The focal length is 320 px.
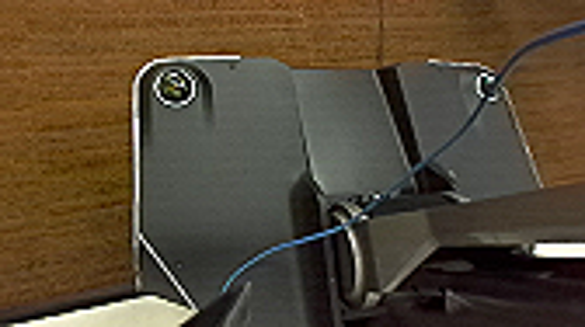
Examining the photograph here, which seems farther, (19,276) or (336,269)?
(19,276)

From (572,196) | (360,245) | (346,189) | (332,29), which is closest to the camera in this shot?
(572,196)

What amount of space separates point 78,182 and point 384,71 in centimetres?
54.4

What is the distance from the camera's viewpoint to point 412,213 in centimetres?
28.2

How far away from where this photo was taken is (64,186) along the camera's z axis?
48.4cm

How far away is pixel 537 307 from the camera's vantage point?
0.197 m

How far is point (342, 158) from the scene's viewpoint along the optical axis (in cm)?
50.1

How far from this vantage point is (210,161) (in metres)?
0.416

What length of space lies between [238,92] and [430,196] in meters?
0.293

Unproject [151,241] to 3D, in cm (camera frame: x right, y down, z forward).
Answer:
(-16.7, 9.3, 37.4)

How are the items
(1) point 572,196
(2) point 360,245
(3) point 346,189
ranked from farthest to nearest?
(3) point 346,189 → (2) point 360,245 → (1) point 572,196

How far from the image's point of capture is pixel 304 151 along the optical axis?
44.9 centimetres

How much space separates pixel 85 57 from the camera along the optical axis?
562 mm

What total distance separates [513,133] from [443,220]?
44.0cm

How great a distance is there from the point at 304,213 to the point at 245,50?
33.3cm

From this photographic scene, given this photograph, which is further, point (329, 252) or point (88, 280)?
point (88, 280)

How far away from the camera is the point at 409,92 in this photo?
54.3 centimetres

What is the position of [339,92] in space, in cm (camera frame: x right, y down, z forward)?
(8.3, -12.7, 55.8)

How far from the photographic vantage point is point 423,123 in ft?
1.731

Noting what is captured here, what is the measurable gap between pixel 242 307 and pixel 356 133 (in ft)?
1.480

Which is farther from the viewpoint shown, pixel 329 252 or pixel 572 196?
pixel 329 252

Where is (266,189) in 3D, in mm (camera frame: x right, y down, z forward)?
(-34, 34, 419)

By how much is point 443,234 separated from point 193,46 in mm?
483
